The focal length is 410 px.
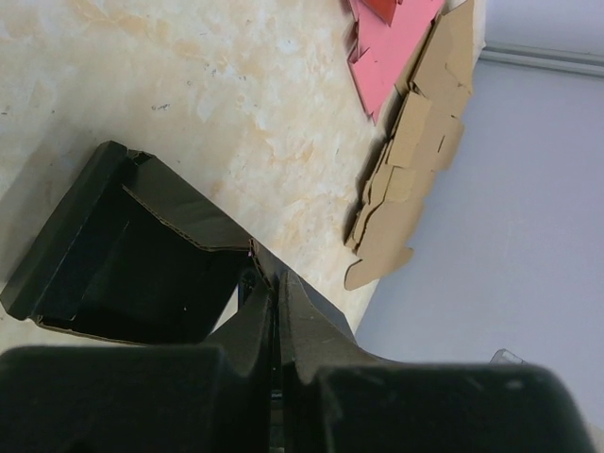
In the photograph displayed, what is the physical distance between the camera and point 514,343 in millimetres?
676

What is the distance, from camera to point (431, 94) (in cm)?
54.7

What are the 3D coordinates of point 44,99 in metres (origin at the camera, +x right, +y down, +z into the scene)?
(-0.104, -0.051, 0.157)

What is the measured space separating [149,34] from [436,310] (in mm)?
670

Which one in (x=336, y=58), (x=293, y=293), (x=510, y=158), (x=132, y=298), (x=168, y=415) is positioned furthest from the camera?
(x=510, y=158)

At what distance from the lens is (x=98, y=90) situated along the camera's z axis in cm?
17.5

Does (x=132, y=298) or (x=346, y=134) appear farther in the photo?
(x=346, y=134)

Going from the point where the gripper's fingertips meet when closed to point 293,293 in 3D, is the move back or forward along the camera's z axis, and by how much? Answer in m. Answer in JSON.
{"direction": "back", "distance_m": 0.029}

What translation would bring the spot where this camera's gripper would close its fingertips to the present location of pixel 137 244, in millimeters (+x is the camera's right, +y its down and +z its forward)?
(-76, -10, 56)

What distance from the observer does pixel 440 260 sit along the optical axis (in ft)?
2.465

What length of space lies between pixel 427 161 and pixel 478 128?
0.209 m

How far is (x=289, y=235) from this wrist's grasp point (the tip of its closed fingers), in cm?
23.2

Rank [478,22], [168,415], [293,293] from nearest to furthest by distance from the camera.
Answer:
[168,415]
[293,293]
[478,22]

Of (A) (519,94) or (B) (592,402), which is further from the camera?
(A) (519,94)

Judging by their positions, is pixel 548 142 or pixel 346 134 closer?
pixel 346 134

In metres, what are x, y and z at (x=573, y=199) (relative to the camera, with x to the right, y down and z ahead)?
(0.448, -0.045, 0.697)

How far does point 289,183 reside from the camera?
34.7 cm

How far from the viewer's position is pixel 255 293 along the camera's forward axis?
0.392 feet

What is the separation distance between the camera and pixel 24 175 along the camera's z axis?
0.526 ft

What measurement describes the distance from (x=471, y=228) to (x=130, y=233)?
66.9 cm

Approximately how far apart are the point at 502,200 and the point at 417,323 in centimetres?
26.4

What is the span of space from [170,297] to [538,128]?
748 millimetres

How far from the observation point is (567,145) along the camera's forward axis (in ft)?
2.364

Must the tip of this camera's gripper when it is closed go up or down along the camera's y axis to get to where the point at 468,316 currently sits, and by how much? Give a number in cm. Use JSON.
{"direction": "down", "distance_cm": 13.5}

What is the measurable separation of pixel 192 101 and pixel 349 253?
0.360 m

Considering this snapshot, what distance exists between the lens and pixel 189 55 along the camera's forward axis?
21.0cm

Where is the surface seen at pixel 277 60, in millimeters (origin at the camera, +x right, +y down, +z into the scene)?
(-17, -112, 275)
